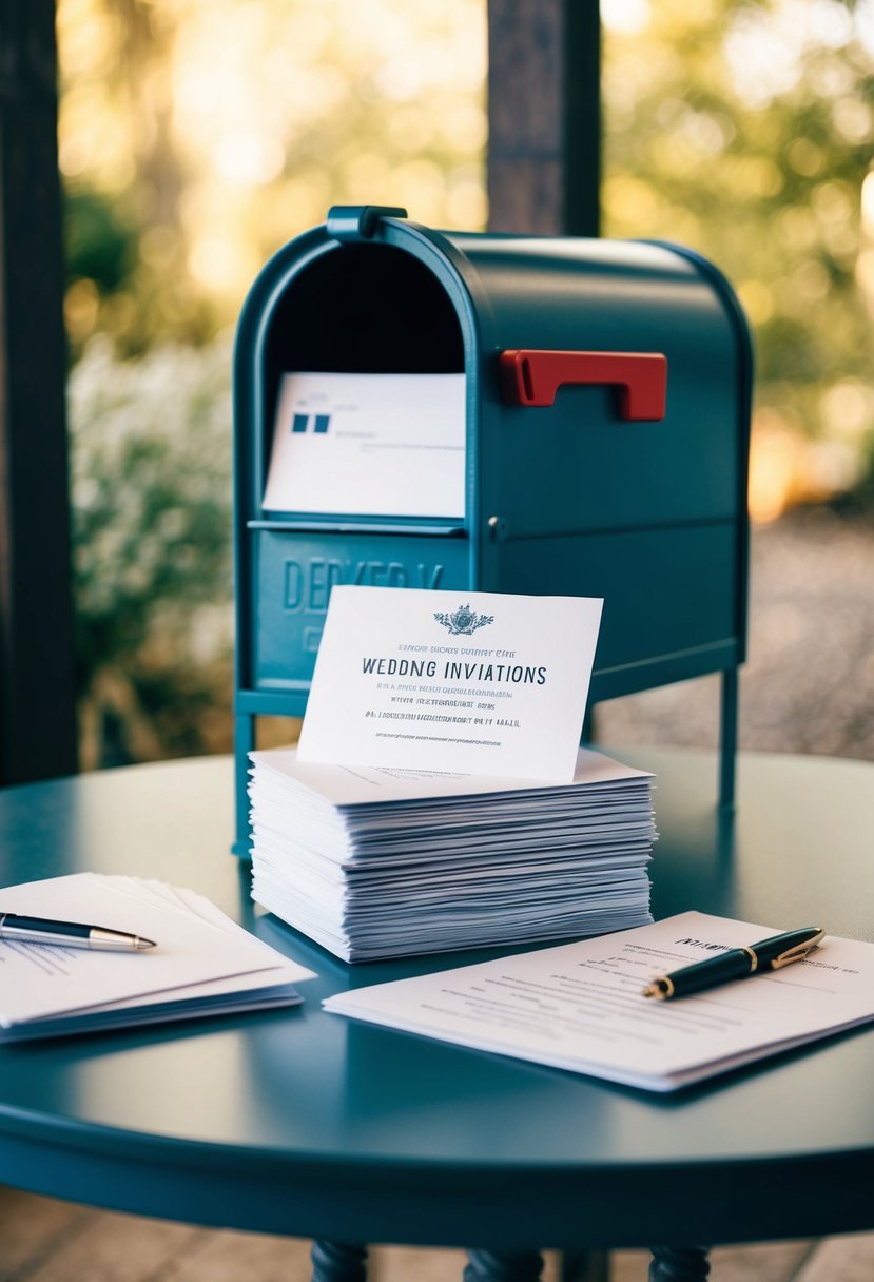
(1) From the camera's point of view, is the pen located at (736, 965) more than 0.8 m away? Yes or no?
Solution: Yes
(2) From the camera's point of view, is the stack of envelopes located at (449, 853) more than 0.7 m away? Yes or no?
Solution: Yes
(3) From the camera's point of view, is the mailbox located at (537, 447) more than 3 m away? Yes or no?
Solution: No
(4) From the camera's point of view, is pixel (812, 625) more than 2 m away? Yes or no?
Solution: Yes
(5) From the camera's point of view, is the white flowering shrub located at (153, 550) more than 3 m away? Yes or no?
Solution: Yes
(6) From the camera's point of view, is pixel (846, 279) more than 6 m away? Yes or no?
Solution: No
